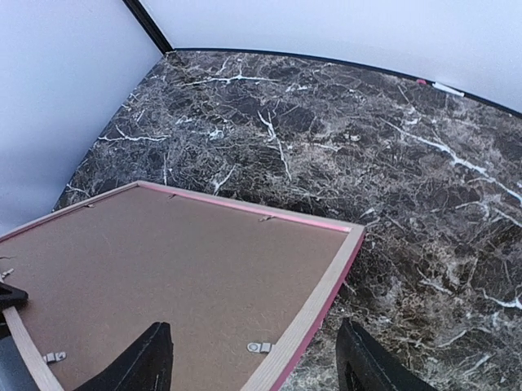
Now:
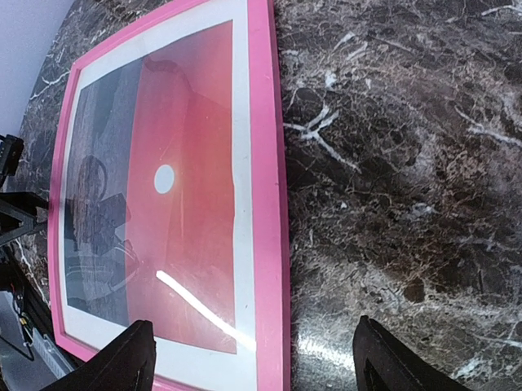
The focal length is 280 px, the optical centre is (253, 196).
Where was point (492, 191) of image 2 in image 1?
[425, 316]
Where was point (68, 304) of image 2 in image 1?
hidden
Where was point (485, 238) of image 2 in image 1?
[416, 340]
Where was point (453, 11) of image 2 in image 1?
[438, 204]
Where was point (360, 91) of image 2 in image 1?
[367, 248]
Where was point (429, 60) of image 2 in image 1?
[412, 237]
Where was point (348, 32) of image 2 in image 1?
[371, 208]
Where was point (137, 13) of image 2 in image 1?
[224, 121]
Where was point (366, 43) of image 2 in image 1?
[379, 218]
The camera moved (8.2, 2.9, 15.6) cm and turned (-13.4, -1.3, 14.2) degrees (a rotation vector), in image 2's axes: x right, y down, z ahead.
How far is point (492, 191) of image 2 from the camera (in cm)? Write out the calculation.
Match in image 1: (425, 316)
Lens distortion: too large to triangulate
Depth by eye ≈ 14.2 cm
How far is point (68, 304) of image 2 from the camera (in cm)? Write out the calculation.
Match in image 1: hidden, so can't triangulate
Depth by eye ≈ 30.4 cm
